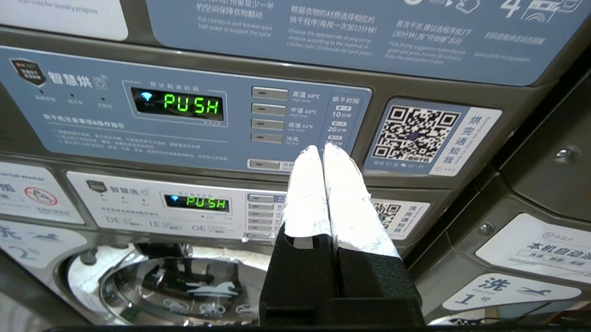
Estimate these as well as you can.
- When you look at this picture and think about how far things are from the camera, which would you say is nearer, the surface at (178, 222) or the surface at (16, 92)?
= surface at (16, 92)
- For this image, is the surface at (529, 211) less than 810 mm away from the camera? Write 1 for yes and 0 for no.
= 1
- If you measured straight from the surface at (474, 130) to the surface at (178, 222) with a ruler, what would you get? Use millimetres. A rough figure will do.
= 332
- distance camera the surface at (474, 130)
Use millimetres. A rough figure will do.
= 269
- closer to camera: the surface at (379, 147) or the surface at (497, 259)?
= surface at (379, 147)
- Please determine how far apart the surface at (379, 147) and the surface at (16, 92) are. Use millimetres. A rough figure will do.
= 302
